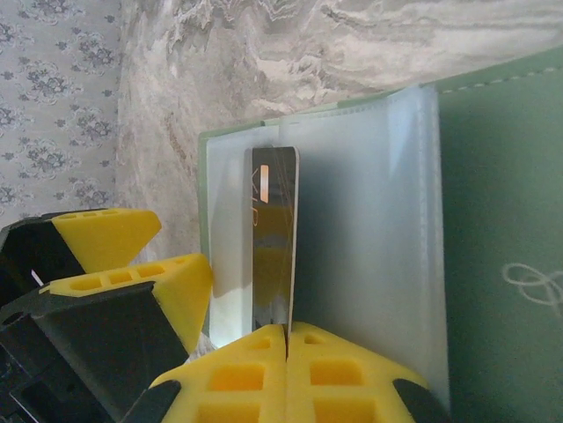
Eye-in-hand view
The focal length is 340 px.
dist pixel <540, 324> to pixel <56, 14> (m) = 0.665
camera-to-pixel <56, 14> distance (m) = 0.505
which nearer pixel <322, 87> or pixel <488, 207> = pixel <488, 207>
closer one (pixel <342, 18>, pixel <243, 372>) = pixel <243, 372>
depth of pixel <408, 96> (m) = 0.074
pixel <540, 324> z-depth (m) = 0.057
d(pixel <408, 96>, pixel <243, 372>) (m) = 0.069
